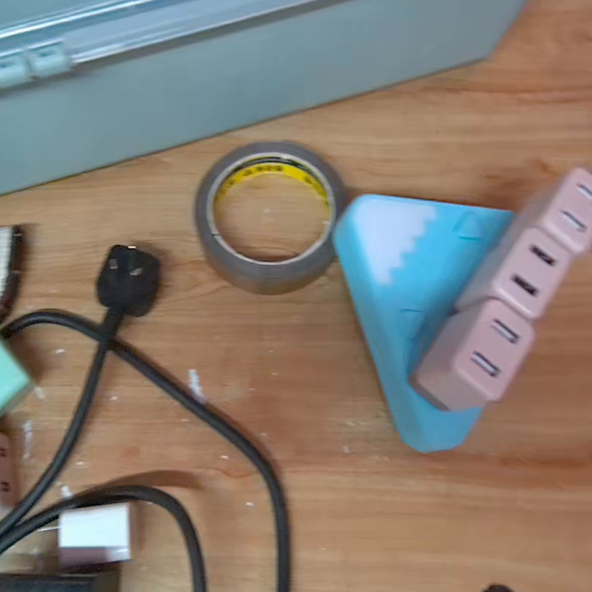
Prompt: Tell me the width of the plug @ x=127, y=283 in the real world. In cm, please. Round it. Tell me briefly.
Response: 4 centimetres or so.

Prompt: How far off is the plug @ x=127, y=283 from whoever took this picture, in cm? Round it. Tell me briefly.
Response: The camera is 30 centimetres from the plug @ x=127, y=283.

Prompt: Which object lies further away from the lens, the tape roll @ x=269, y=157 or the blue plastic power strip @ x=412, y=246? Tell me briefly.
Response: That would be the tape roll.

